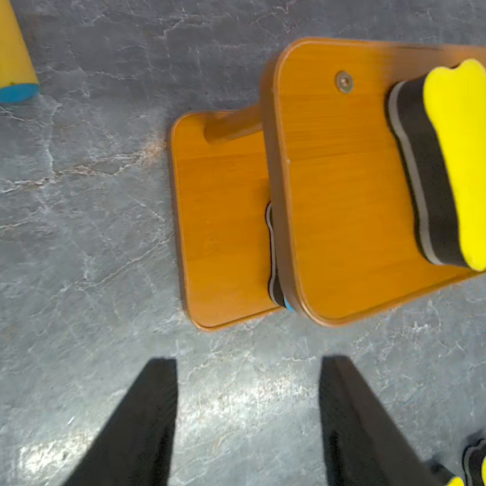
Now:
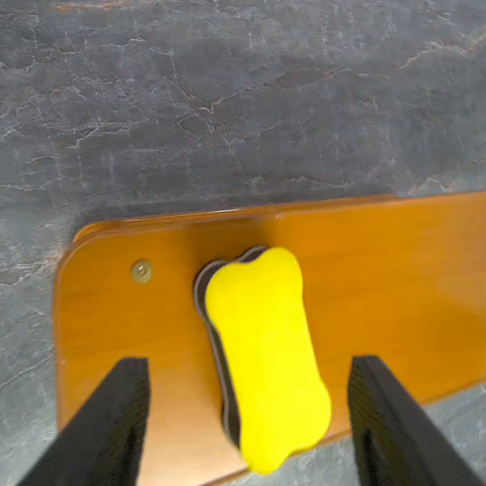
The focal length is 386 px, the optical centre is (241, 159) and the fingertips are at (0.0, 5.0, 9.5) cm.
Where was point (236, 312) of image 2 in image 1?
[450, 112]
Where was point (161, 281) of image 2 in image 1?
[359, 95]
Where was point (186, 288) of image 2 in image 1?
[380, 106]
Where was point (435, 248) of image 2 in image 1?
out of view
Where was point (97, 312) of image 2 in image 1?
[311, 117]
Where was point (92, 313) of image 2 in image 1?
[308, 117]
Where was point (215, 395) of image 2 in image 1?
[407, 212]
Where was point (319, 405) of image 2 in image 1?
out of view
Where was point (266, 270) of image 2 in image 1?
[469, 77]
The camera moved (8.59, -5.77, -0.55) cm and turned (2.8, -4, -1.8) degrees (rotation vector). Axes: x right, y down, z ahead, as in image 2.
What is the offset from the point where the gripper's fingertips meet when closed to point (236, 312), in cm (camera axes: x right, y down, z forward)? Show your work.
In image 1: (450, 112)
Lens distortion: small
Corrected for the turn = (450, 112) rotated by (-2.8, 4, 1.8) degrees = (486, 137)
Parallax in x = 486 - 236 = 250 px
Pixels from centre = 486 - 241 = 245 px
Depth = (focal length * move right - pixels from centre * move ahead) / parallax = (386 * 8.59 - 245 * (-0.55)) / 250 = (3315.74 - (-134.75)) / 250 = 3450.49 / 250 = 13.8 cm
Right of the camera ~ -0.2 cm
Down from the camera ~ 5.1 cm
Offset = (right, down, depth) - fingertips = (-0.2, 5.1, 13.8) - (0.0, 5.0, 9.5) = (-0.2, 0.1, 4.3) cm
Would the fingertips close on that exact spot? no
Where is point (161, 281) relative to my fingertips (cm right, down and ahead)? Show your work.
In image 1: (359, 95)
Lens distortion: small
Corrected for the turn = (359, 95) rotated by (-2.8, 4, 1.8) degrees = (390, 117)
Parallax in x = 390 - 161 = 229 px
Pixels from centre = 390 - 241 = 149 px
Depth = (focal length * move right - pixels from centre * move ahead) / parallax = (386 * 8.59 - 149 * (-0.55)) / 229 = (3315.74 - (-81.95)) / 229 = 3397.69 / 229 = 14.8 cm
Right of the camera ~ -3.1 cm
Down from the camera ~ 4.4 cm
Offset = (right, down, depth) - fingertips = (-3.1, 4.4, 14.8) - (0.0, 5.0, 9.5) = (-3.1, -0.6, 5.3) cm
Would the fingertips close on that exact spot? no
